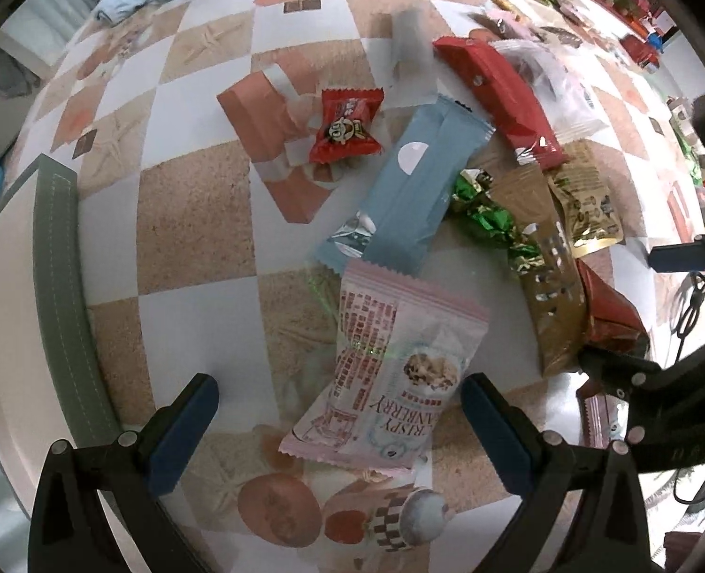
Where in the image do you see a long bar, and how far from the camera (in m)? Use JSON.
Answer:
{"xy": [406, 185], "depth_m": 0.122}

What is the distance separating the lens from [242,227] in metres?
0.13

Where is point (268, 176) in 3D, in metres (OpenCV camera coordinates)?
(-0.040, -0.054, 0.129)

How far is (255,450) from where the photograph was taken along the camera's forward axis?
119 mm

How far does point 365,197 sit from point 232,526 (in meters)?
0.20

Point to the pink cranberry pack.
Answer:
(388,373)

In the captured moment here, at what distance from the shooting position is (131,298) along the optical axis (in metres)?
0.12

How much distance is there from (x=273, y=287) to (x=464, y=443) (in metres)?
0.12

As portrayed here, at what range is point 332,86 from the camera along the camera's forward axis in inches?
5.25

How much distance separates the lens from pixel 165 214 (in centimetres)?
12.6

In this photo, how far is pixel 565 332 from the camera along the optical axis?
117 mm

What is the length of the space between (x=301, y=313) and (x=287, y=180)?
0.06m

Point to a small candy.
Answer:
(348, 126)

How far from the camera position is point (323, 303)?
126 millimetres

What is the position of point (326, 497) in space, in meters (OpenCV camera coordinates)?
(-0.012, 0.107, 0.118)

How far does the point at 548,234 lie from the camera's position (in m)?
0.11

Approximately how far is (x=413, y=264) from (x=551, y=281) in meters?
0.07
